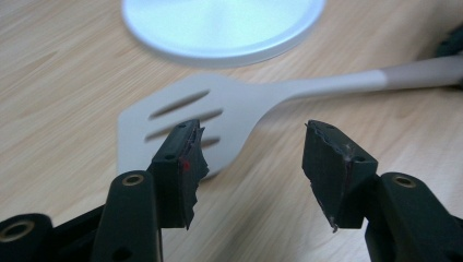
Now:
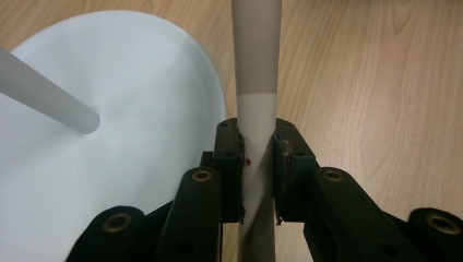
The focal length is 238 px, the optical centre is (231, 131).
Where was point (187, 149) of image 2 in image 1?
[287, 15]
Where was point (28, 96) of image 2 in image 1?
out of view
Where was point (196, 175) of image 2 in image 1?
on the gripper
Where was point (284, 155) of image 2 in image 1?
on the gripper
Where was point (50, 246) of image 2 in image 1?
[174, 38]
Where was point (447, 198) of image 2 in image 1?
out of view
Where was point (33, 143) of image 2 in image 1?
out of view
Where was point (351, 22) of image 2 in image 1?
out of view
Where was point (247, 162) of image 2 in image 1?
on the gripper
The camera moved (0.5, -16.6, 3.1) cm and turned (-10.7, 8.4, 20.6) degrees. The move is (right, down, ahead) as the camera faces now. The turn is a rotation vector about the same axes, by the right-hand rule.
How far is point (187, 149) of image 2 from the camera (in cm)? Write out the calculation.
Match in image 1: (287, 15)
Lens distortion: small
Without the rotation = (287, 15) rotated by (10.7, -8.4, -20.6) degrees = (199, -52)
Shift in y = -52 - 149 = -201 px
Pixels from centre = -52 - 131 = -183 px
Depth = (focal length · move down - pixels from centre · move ahead) / shift = (238 · (-16.6) - (-183) · 3.1) / (-201) = (-3950.8 - (-567.3)) / (-201) = -3383.5 / (-201) = 16.8 cm
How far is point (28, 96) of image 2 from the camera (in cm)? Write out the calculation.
Match in image 1: out of view, so can't triangulate
Depth ≈ 12.7 cm
